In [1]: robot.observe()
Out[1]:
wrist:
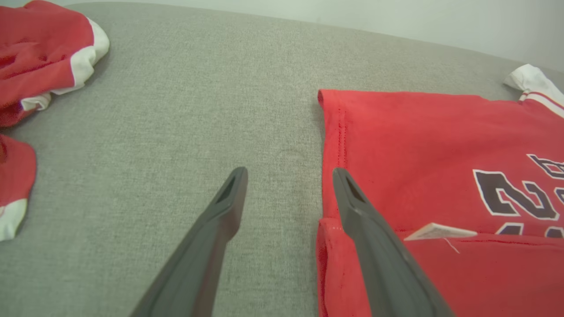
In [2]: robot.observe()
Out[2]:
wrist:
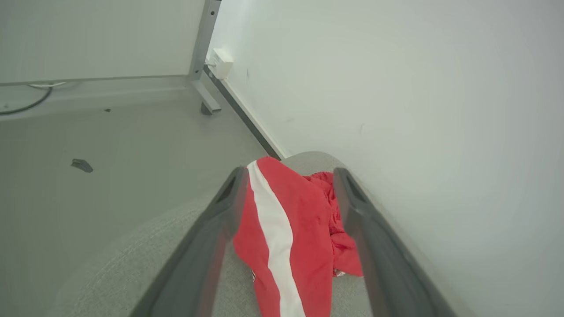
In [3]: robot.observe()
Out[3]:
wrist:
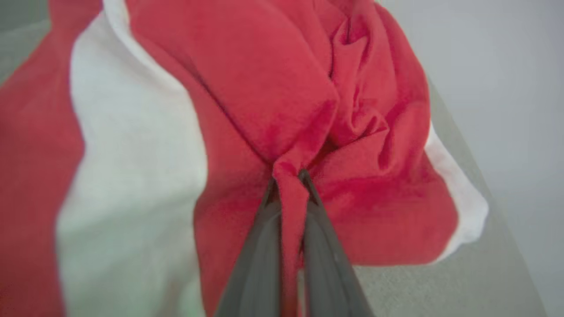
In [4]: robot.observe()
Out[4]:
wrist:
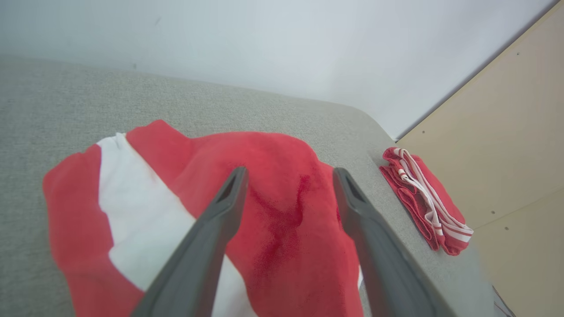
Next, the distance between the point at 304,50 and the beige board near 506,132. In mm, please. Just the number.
784
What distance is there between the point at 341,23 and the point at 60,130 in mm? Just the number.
575
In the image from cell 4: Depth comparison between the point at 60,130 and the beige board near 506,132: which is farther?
beige board near 506,132
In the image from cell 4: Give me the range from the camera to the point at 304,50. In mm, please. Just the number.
532
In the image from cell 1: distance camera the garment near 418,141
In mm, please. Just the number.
197
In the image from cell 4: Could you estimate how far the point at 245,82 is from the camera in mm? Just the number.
532
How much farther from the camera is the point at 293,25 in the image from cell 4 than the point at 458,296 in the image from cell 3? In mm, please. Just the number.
280
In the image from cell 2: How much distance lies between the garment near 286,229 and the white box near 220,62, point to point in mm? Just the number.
779
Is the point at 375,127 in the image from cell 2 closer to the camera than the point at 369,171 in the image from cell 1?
nope
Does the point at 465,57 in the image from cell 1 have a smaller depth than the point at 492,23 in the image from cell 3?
nope
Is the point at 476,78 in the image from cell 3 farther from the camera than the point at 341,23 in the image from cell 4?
nope
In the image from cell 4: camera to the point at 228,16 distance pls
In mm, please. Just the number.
400
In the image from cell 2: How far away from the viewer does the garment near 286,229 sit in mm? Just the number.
266
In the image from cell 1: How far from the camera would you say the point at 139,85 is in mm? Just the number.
193
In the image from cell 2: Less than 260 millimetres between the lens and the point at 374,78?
nope
